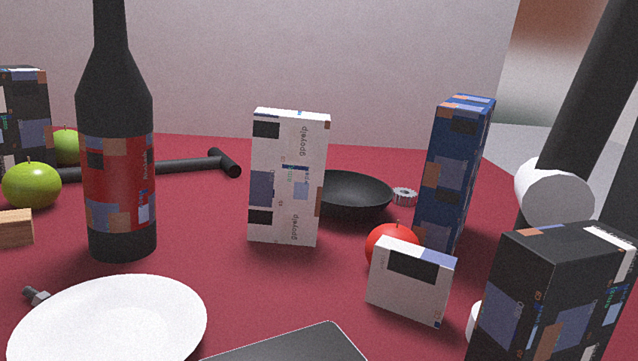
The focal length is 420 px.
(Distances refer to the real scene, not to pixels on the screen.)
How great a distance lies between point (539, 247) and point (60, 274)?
18.29 inches

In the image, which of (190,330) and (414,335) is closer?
(190,330)

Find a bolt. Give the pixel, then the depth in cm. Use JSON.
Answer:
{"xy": [35, 295], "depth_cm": 40.1}

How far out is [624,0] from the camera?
0.300 m

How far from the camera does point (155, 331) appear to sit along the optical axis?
1.279ft

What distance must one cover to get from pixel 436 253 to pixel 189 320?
9.99 inches

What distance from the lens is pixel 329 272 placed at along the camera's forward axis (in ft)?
1.703

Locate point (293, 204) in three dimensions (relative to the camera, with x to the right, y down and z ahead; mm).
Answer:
(-33, 32, 550)

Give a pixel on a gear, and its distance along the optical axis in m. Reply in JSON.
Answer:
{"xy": [404, 197], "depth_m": 0.730}

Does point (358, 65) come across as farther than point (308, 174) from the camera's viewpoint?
Yes

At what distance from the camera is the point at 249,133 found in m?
1.019

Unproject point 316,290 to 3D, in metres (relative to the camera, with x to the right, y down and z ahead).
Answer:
(-0.003, 0.125, 0.482)

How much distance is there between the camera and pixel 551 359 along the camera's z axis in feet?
0.922

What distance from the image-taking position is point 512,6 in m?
1.002

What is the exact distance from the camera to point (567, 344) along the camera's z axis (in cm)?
28.2

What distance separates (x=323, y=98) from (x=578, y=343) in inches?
31.76

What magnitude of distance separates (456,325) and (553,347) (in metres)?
0.182

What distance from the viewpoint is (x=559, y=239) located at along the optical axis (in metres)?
0.272

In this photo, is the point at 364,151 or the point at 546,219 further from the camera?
the point at 364,151

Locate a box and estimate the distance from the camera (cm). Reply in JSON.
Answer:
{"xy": [451, 170], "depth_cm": 51.7}
